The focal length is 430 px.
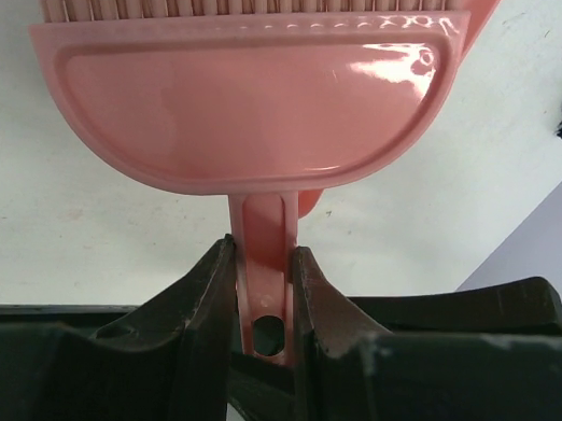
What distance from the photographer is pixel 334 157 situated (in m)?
0.129

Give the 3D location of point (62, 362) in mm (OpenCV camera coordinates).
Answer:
(-21, 14, 40)

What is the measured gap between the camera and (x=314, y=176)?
131mm

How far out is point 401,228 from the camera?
419 mm

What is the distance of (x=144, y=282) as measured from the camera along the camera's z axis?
10.85 inches

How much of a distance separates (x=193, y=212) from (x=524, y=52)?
28.7cm

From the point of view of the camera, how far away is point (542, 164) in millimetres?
507

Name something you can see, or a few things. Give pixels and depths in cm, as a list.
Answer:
- pink brush [249,113]: 11.9 cm

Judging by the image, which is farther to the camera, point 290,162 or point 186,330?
point 290,162

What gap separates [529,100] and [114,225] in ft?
1.223

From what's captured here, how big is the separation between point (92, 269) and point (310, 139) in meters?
0.178

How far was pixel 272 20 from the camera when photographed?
4.18 inches

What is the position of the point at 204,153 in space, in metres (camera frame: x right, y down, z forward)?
(-0.023, -0.017, 0.124)

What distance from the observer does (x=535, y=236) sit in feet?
2.080

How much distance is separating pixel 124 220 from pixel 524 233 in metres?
0.617

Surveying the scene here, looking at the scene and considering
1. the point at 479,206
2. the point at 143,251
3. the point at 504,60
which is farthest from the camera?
the point at 479,206

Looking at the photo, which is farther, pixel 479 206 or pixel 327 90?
pixel 479 206

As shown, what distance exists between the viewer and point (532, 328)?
144 mm
